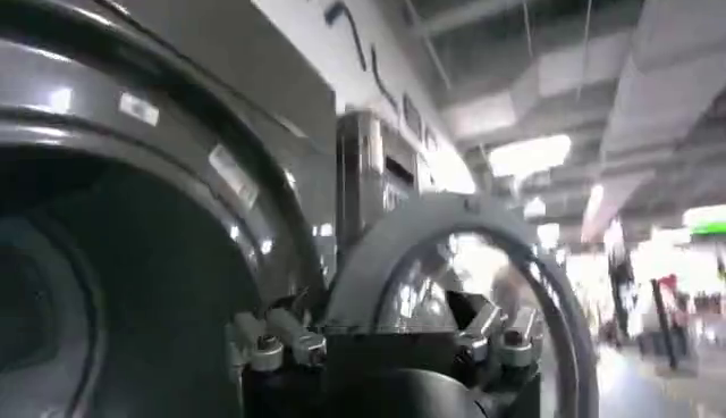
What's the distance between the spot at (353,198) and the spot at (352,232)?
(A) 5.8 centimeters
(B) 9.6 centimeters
A
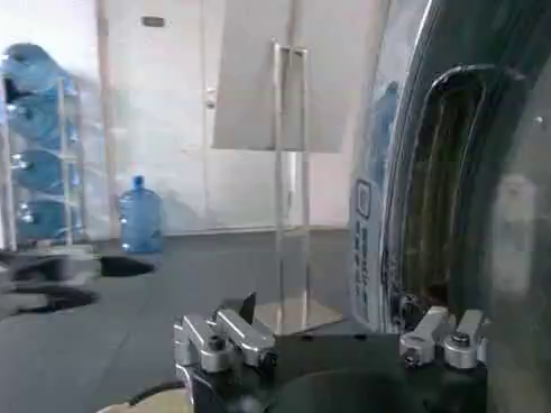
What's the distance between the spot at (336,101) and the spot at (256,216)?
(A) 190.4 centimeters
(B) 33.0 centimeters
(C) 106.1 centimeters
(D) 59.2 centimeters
A
